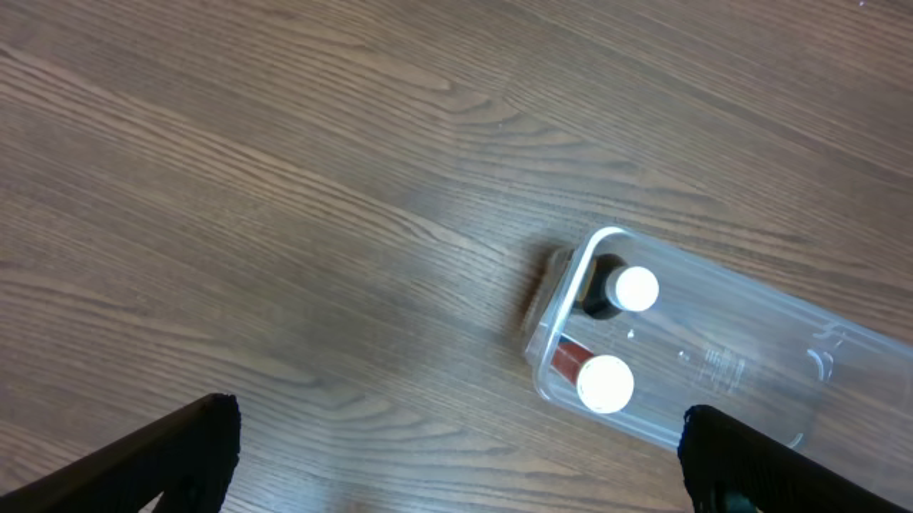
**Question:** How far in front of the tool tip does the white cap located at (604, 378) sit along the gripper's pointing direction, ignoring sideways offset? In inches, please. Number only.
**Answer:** 5.7

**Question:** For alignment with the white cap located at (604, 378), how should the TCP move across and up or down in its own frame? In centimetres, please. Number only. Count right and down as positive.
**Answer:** (8.7, 11.3)

